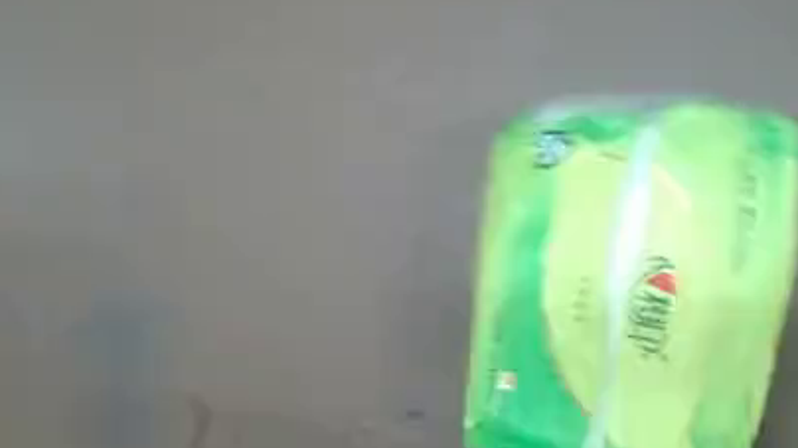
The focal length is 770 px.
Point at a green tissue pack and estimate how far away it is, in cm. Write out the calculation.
Location: (638, 241)
Endpoints: (478, 272), (785, 316)
Apparent span = sqrt((785 - 478)^2 + (316 - 272)^2) = 310 px
Real span ≈ 10.6 cm
Depth = focal length * real span / apparent span = 770 * 10.6 / 310 = 26.3 cm
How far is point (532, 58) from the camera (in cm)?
31.2
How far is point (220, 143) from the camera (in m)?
0.350
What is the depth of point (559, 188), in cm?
25.9
